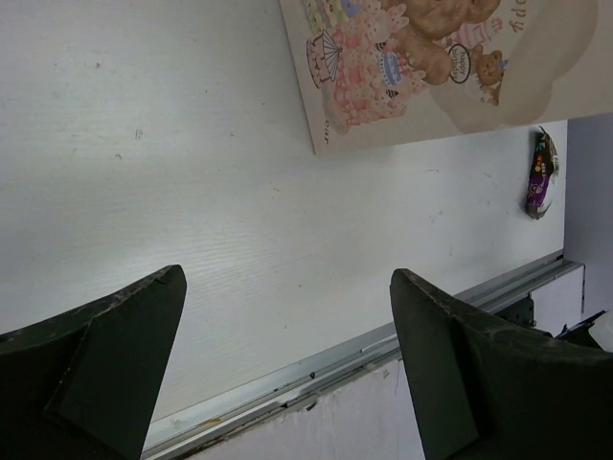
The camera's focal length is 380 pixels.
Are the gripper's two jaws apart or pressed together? Apart
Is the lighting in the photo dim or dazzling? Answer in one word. Dim
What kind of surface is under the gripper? It is a flat, pale surface with a few small marks and a metal-coloured strip along its edge.
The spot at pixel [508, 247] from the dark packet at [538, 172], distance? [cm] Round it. 11
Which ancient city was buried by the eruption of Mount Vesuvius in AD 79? The Roman city of Pompeii was buried by the eruption.
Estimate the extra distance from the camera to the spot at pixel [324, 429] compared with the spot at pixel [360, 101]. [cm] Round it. 11
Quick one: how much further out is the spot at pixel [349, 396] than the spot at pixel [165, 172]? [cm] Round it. 12
